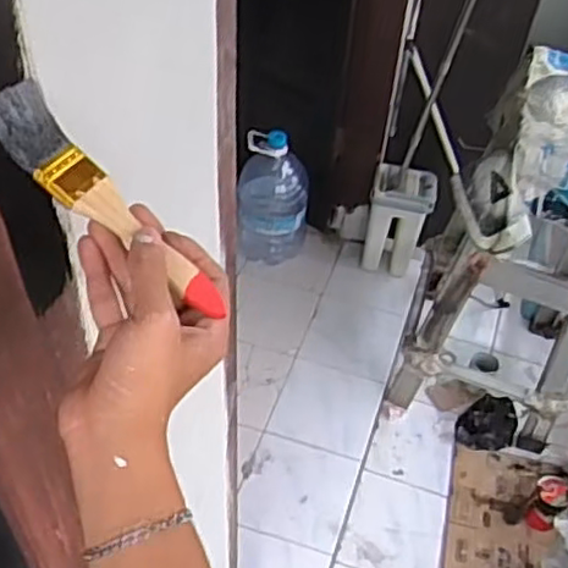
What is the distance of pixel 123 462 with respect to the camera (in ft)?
1.285

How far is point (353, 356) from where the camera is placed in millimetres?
2457

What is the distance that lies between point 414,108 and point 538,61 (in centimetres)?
56.6

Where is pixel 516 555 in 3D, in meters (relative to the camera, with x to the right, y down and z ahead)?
(0.604, 0.706, 1.975)

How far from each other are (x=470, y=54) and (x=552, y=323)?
34.05 inches

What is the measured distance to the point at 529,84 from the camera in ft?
5.861

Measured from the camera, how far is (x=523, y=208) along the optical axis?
168.2cm

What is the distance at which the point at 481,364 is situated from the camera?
2283mm

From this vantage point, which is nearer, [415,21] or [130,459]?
[130,459]

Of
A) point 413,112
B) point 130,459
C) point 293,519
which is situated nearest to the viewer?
point 130,459

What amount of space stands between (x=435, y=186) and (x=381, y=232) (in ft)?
0.939

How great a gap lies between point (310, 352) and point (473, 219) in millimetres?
882

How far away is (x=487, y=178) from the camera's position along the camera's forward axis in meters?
1.733

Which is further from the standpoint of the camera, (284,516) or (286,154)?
(286,154)

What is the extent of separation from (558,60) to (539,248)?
0.985 m

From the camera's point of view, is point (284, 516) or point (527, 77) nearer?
point (527, 77)

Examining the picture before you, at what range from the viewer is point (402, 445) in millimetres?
2228

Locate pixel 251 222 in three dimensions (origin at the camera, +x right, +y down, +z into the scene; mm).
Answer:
(-110, -204, 2628)

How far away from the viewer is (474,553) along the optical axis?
1992 millimetres

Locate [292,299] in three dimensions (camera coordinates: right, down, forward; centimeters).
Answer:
(3.0, 5.5, 267.1)

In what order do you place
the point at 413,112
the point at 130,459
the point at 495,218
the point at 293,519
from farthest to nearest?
the point at 413,112 > the point at 293,519 > the point at 495,218 > the point at 130,459

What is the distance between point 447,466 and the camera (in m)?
2.166

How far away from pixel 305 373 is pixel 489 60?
1021 millimetres
